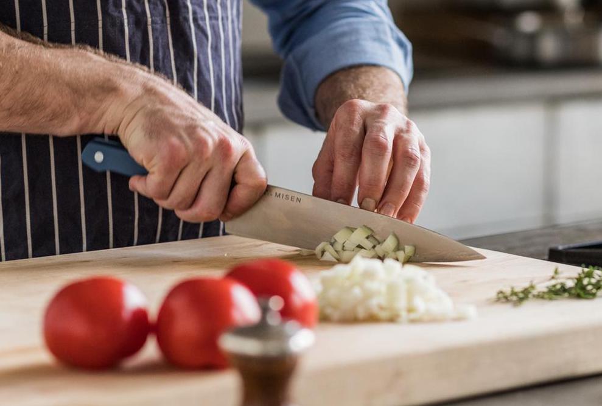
what depth is the spot at (473, 330) at
91.6 cm
Tell me if the spot at (86, 165) is farther away than the red tomato located at (96, 322).
yes
Compute the depth of the diced onion located at (385, 294) in camera coordinates.
93.7 cm
Verify: the chef's knife has smaller depth from the camera than the shirt cuff located at (338, 58).
yes
